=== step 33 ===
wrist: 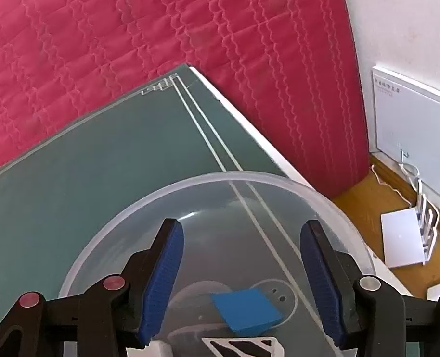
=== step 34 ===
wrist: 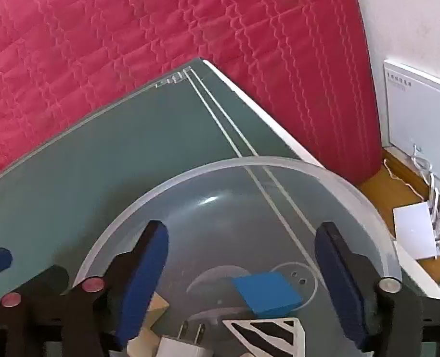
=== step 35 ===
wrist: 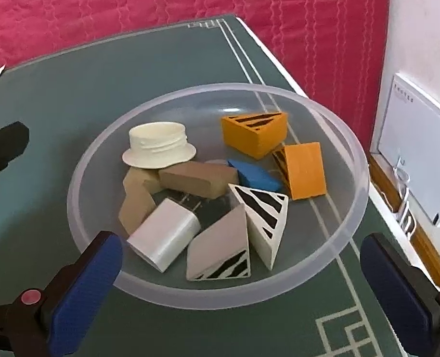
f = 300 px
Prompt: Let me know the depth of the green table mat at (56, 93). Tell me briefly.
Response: About 0.434 m.

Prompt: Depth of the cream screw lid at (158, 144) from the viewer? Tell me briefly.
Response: Looks like 0.227 m.

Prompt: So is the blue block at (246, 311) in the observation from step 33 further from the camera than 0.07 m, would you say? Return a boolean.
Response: True

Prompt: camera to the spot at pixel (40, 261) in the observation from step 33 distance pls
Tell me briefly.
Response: Maybe 0.299 m.

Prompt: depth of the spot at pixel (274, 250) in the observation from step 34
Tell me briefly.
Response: The depth is 0.209 m.

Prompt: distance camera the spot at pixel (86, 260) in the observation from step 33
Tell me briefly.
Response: That's 0.226 m.

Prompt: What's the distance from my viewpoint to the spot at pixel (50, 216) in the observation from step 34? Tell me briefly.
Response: 0.371 m or so.

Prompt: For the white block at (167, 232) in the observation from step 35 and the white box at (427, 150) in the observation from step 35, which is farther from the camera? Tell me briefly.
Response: The farther one is the white box.

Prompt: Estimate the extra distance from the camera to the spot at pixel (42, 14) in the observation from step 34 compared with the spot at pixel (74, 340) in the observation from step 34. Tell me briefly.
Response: The gap is 0.458 m.

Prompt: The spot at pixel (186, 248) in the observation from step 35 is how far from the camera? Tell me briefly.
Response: Maybe 0.200 m.

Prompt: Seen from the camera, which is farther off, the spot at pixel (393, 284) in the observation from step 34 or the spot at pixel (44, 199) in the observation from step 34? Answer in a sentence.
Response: I'd go with the spot at pixel (44, 199) in the observation from step 34.

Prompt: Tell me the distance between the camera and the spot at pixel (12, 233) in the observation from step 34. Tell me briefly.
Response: It's roughly 0.381 m from the lens.

